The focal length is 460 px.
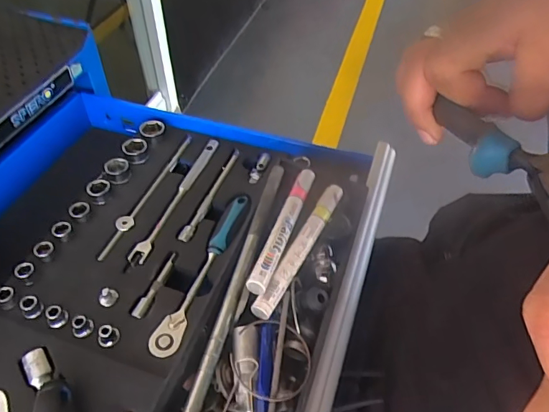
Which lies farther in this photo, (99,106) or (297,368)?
(99,106)

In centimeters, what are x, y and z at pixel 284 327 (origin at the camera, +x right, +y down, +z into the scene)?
(0.8, 9.0, 34.2)

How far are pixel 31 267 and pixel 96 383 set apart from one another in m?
0.132

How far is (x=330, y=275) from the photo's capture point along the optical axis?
378mm

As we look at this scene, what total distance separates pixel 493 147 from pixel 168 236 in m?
0.330

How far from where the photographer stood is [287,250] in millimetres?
367

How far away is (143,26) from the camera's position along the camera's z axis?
212.7 centimetres

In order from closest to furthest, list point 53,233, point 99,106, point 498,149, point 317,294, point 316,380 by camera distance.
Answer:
1. point 498,149
2. point 316,380
3. point 317,294
4. point 53,233
5. point 99,106

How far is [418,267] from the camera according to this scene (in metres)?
0.444

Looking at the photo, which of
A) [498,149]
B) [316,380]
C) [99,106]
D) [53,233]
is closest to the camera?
[498,149]

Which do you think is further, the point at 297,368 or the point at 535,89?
the point at 297,368

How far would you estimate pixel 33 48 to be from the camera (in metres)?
0.538

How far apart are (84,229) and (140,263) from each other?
0.072 metres

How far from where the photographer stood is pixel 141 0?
195.2 cm

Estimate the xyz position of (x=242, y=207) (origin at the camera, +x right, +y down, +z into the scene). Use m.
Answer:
(-0.033, 0.002, 0.482)

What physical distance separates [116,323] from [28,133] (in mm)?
254

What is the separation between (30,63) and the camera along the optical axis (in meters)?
0.514

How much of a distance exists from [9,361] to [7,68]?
0.317m

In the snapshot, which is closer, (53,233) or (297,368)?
(297,368)

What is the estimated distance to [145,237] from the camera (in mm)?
457

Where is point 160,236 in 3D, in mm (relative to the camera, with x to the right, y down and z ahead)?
(-113, 30, 458)

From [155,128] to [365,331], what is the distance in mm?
343

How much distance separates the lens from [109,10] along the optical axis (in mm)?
2026
